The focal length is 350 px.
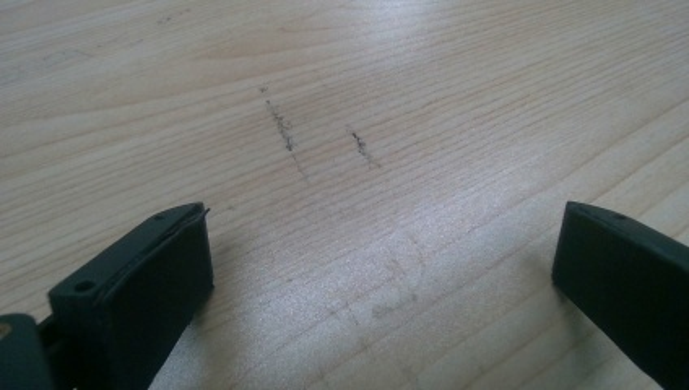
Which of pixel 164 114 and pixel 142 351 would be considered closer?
pixel 142 351

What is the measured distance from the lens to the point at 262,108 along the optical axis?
12.3cm

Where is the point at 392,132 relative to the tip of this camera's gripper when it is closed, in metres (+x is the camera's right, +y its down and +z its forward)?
(0.006, -0.028, 0.004)

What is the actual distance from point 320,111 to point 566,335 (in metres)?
0.097

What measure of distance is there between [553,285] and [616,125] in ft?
0.209

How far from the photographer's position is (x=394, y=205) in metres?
0.106

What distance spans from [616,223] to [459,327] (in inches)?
1.70

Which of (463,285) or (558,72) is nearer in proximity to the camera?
(463,285)

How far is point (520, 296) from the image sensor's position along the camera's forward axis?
0.094 metres

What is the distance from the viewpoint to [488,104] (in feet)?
0.403

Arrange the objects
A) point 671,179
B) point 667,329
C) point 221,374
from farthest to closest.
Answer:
point 671,179
point 221,374
point 667,329

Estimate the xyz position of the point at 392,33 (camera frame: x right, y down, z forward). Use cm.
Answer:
(1.9, -6.4, 13.9)

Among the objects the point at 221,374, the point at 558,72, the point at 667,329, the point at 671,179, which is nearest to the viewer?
the point at 667,329

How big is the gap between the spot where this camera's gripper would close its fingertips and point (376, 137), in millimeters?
27

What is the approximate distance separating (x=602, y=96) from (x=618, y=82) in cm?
1.1

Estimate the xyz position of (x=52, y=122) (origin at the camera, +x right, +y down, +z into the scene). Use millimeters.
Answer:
(-101, -25, 121)

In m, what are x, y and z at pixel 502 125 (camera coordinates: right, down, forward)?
(0.053, -0.023, 0.119)

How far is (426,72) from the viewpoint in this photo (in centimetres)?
13.0

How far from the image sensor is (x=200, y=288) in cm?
8.0

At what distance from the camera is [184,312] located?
0.241 ft

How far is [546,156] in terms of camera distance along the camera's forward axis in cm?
11.3

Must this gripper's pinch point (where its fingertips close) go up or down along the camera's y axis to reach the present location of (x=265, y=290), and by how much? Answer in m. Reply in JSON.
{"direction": "down", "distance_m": 0.018}

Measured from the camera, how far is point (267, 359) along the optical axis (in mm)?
88

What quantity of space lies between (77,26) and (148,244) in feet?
0.431

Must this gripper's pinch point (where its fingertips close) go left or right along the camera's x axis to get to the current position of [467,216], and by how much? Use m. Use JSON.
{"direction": "right", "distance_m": 0.027}

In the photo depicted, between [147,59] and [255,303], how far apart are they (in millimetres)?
104

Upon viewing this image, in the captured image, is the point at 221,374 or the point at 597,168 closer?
the point at 221,374
